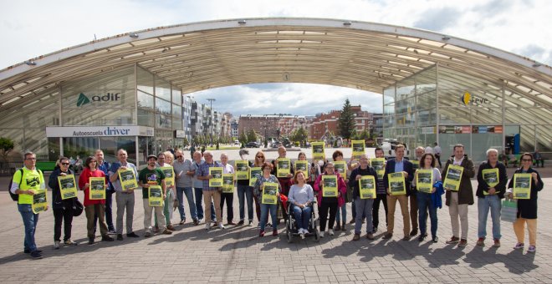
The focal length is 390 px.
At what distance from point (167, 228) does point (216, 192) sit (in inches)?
49.4

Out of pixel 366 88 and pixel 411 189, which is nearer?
pixel 411 189

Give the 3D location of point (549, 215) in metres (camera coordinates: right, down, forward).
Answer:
(6.64, 1.77, 9.48)

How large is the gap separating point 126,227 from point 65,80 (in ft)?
67.7

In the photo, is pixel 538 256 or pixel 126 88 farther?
pixel 126 88

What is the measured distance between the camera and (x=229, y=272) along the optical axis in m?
5.68

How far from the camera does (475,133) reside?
2580 centimetres

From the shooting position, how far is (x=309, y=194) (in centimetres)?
766

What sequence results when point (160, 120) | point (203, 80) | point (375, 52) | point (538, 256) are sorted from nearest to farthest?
point (538, 256) < point (375, 52) < point (160, 120) < point (203, 80)

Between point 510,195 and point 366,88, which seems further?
point 366,88

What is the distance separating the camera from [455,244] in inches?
276

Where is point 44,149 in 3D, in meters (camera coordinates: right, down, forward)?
(-14.79, 0.51, 25.03)

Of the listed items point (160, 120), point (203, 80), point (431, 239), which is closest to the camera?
point (431, 239)

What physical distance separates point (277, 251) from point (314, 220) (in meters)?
1.13

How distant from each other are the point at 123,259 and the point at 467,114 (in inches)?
987

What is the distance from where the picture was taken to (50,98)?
2519 cm

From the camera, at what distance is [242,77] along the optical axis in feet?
121

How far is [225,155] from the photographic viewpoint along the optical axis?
8719 mm

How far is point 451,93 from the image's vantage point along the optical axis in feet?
85.7

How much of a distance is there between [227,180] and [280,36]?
14926mm

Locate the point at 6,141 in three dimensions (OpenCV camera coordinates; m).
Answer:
(-16.97, -0.03, 24.62)

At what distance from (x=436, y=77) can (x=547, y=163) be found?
9.73m

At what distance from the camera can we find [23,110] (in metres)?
25.6
